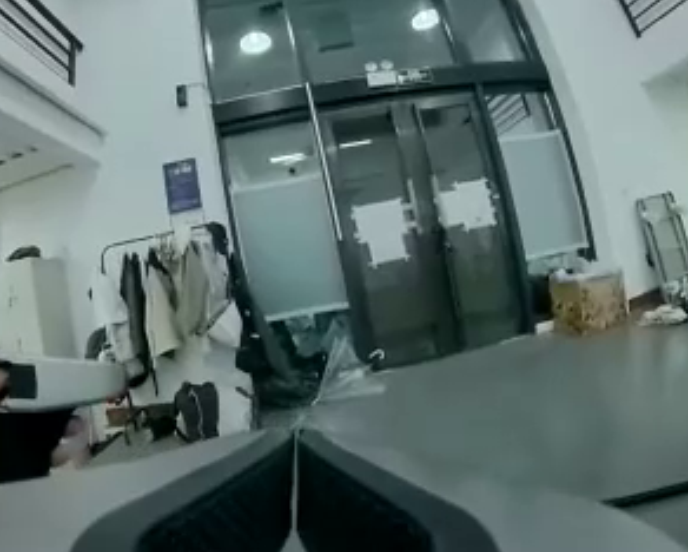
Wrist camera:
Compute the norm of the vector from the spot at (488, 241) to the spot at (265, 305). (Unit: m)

2.13 m.

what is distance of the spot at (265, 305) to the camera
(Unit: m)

3.04 m.

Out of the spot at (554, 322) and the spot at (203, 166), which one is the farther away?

The spot at (554, 322).

